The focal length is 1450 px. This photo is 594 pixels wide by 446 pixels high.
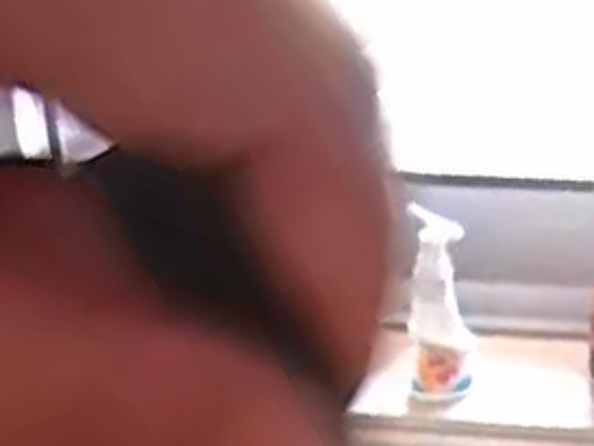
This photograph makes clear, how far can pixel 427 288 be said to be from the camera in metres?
0.724

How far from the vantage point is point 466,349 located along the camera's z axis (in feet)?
2.443

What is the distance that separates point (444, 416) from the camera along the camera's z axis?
0.741 m

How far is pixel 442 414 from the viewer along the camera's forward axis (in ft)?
2.433

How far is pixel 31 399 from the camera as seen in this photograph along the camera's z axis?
14.7 centimetres

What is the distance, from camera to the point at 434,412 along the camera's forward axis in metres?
0.744

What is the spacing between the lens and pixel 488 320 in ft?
2.603

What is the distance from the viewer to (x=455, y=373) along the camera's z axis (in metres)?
0.750
